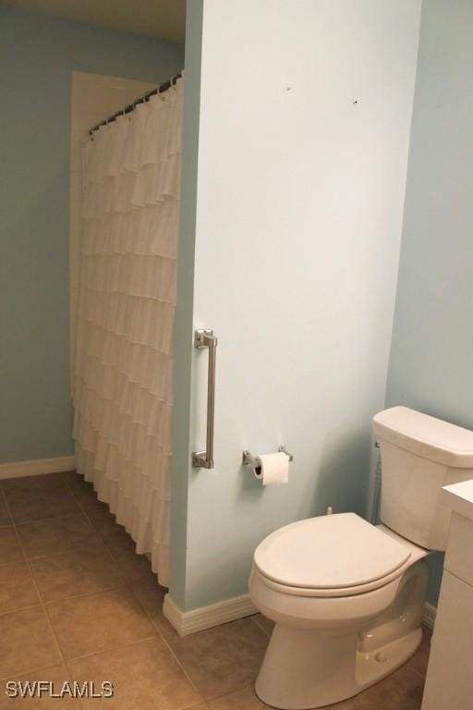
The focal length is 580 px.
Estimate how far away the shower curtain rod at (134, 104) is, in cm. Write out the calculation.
Edge pixels: (88, 133), (182, 75)
Real size ≈ 41.9 cm
Size in the image = √((182 − 88)² + (133 − 75)²) = 110 px
Distance from the camera = focal length × real size ÷ size in the image = 580 × 41.9 ÷ 110 = 220.9 cm
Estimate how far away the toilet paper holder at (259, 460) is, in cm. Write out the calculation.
Edge pixels: (241, 462), (293, 457)
Real size ≈ 17.9 cm
Size in the image = √((293 − 241)² + (462 − 457)²) = 52 px
Distance from the camera = focal length × real size ÷ size in the image = 580 × 17.9 ÷ 52 = 199.7 cm
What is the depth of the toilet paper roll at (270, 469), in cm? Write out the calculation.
Edge pixels: (255, 473), (289, 472)
Real size ≈ 11.5 cm
Size in the image = √((289 − 255)² + (473 − 472)²) = 34 px
Distance from the camera = focal length × real size ÷ size in the image = 580 × 11.5 ÷ 34 = 196.2 cm
